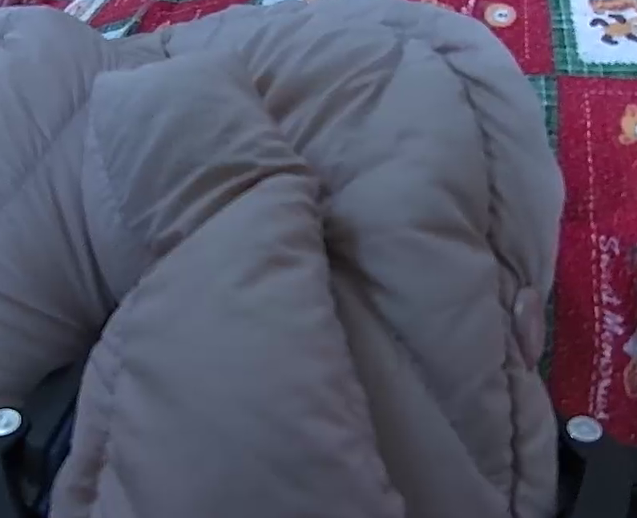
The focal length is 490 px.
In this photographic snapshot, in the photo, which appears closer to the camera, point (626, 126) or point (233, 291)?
point (233, 291)

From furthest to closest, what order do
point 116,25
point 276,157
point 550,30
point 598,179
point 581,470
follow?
point 116,25 > point 550,30 > point 598,179 > point 276,157 > point 581,470

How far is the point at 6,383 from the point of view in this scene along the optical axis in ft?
0.285

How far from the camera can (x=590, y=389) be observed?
11.8cm

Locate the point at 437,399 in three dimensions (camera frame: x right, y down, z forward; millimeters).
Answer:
(19, 23, 75)

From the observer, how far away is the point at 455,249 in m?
0.085

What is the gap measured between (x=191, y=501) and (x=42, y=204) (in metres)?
0.074

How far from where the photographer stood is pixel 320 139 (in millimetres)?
98

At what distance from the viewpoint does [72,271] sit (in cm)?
9.7

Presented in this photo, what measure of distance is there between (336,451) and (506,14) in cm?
22.8

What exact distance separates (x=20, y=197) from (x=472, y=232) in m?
0.096

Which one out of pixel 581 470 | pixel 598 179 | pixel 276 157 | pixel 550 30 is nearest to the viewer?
pixel 581 470

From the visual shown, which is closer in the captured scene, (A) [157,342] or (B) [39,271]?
(A) [157,342]

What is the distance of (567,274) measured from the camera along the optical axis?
137 mm

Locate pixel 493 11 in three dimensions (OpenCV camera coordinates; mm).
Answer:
(91, -122, 216)

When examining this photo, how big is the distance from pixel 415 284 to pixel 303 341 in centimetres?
2.3

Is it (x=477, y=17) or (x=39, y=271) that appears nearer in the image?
(x=39, y=271)

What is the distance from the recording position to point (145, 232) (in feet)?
0.302

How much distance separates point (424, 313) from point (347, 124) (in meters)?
0.044

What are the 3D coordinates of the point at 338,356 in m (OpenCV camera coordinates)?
(0.003, 0.014, 0.070)

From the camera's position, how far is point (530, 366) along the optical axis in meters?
0.086

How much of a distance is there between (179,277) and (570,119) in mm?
160

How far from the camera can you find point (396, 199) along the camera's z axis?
0.287 ft
